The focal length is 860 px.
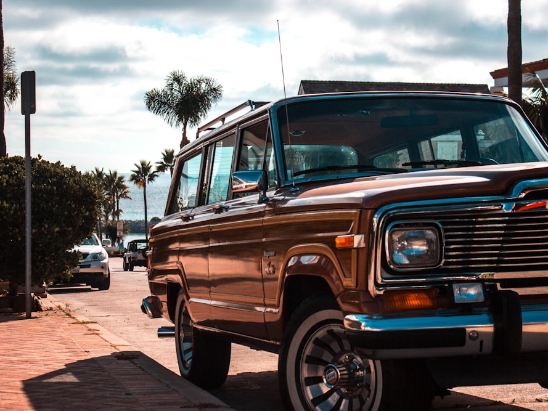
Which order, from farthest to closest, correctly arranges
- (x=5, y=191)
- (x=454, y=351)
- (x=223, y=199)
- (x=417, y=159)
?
(x=5, y=191) > (x=223, y=199) > (x=417, y=159) > (x=454, y=351)

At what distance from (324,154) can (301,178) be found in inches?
8.9

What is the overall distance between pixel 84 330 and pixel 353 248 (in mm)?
7552

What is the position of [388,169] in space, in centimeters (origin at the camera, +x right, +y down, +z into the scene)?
(72, -23, 544)

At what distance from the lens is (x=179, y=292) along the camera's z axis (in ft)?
25.9

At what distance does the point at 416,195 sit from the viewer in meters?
4.21

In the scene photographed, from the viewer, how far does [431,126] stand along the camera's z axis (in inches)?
229

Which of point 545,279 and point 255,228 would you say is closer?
point 545,279

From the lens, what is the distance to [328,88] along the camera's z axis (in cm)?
3119

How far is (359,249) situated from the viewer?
429 cm

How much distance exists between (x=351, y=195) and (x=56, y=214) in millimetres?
11290

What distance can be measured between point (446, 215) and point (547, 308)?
0.66 m

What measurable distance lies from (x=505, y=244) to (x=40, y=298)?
15243 millimetres

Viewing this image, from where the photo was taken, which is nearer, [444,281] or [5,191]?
[444,281]

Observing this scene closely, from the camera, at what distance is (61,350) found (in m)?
9.13

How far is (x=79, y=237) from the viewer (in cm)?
1542

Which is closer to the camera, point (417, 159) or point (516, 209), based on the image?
point (516, 209)

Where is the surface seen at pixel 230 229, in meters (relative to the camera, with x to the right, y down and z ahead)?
(-0.31, 0.17, 6.19)

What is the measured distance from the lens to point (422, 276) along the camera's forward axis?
4.18 meters

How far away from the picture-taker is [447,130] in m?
5.85

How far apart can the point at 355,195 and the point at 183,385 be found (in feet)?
10.0

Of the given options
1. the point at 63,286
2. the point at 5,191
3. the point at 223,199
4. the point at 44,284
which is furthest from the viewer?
the point at 63,286

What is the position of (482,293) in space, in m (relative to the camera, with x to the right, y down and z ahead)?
(1.00, 0.42, 4.12)
